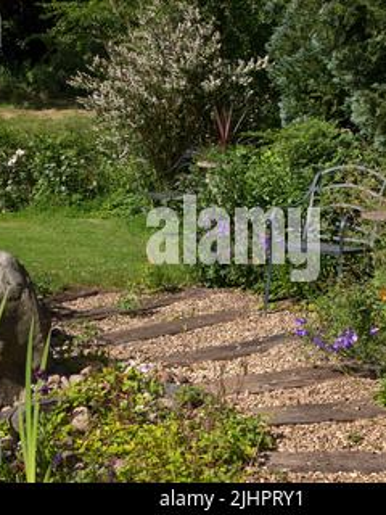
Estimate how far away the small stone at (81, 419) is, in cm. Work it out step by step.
Edges: (80, 407), (80, 431)
Real size ≈ 11.2 cm
Size in pixels = 431 − 407 = 24 px
Focal length ≈ 1110 px
Distance = focal length × real size / size in pixels = 1110 × 11.2 / 24 = 518.0 cm
